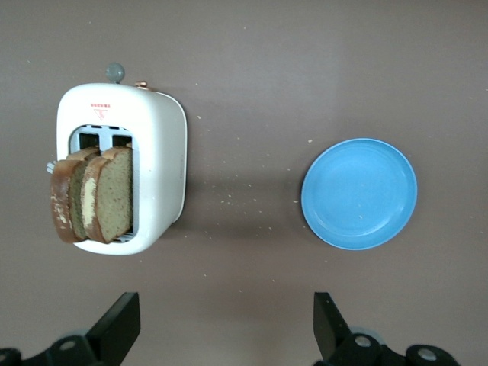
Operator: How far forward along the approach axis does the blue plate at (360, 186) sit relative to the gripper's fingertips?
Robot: roughly 36.3 cm
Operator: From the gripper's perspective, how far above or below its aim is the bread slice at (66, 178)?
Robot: up: 5.7 cm
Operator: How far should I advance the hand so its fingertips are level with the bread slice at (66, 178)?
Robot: roughly 14.7 cm
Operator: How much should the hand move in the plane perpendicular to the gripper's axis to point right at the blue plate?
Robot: right: 21.1 cm, up: 3.0 cm
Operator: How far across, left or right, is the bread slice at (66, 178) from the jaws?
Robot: left: 17.8 cm
